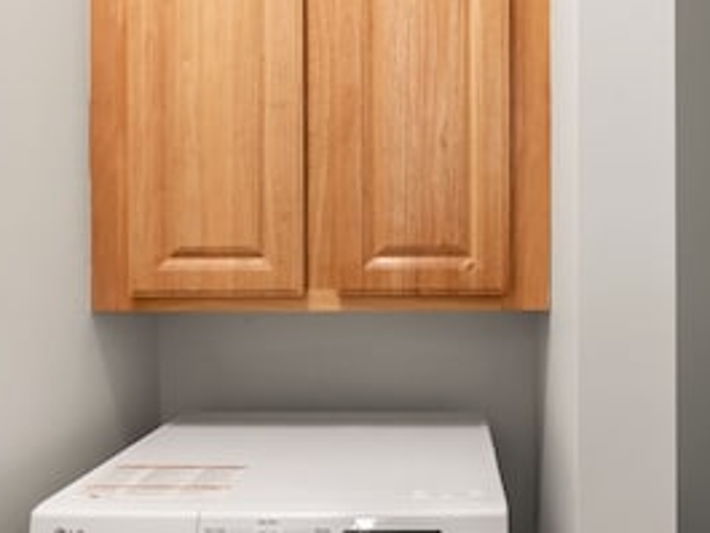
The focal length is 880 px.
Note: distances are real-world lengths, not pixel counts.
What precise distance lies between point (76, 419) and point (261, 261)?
404 millimetres

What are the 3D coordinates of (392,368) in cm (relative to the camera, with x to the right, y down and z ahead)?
(9, 22, 186)

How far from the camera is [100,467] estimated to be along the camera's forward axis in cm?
153

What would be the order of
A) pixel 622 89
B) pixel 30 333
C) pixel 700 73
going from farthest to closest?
pixel 700 73 → pixel 30 333 → pixel 622 89

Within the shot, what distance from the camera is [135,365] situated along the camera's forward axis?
5.96ft

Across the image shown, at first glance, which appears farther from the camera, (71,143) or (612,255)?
(71,143)

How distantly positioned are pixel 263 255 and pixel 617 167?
696 mm

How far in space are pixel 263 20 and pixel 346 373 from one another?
2.42ft

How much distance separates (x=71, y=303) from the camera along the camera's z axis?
1554mm

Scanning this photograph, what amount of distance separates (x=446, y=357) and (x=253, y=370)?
1.34ft

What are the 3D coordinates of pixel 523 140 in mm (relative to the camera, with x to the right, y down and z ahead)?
(299, -222, 1516)

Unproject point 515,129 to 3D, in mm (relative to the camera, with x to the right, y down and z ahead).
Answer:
(287, -242, 1528)

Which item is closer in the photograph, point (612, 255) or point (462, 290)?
point (612, 255)

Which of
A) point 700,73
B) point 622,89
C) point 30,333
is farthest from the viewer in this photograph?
point 700,73

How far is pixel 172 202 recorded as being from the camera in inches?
63.2

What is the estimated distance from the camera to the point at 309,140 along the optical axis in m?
1.58

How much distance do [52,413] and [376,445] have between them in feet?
1.71

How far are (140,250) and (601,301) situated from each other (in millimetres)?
848

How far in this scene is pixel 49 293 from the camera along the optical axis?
1478 millimetres

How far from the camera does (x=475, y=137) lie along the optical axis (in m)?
1.53

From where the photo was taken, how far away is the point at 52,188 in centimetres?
149

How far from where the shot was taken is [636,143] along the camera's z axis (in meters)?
1.12
